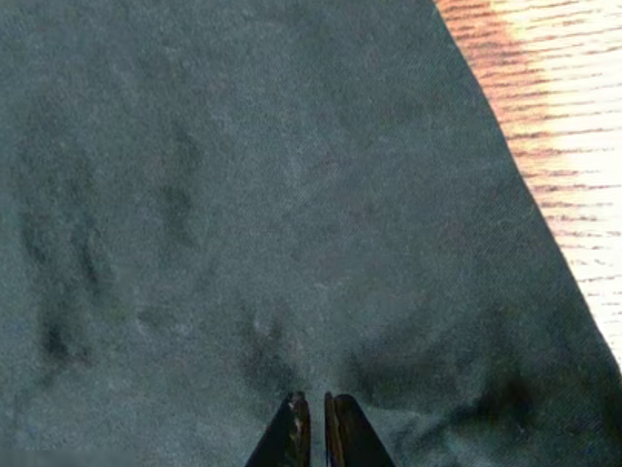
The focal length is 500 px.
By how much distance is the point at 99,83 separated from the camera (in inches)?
4.60

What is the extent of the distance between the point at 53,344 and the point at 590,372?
0.133m

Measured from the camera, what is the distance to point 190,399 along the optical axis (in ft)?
0.408

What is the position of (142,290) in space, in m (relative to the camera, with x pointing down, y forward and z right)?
(0.014, 0.126, -0.042)

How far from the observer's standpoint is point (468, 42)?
0.103 metres

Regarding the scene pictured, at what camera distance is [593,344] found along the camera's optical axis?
112 mm

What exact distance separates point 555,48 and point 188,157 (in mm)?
83

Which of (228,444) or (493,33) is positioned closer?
(493,33)

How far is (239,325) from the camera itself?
0.122m

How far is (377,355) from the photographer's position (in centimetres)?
11.7

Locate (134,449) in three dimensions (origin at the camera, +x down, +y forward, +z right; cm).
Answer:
(5.4, 12.7, -4.4)

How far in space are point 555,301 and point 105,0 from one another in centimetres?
12.0

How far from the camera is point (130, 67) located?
114mm

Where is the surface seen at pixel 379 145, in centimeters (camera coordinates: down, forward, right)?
(-1.9, 10.9, 1.5)

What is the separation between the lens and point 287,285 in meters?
0.119

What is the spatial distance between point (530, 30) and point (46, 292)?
130 mm

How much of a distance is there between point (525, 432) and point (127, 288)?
0.338 feet

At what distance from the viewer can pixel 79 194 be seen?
0.124m

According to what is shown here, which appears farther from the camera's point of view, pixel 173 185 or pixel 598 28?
pixel 173 185
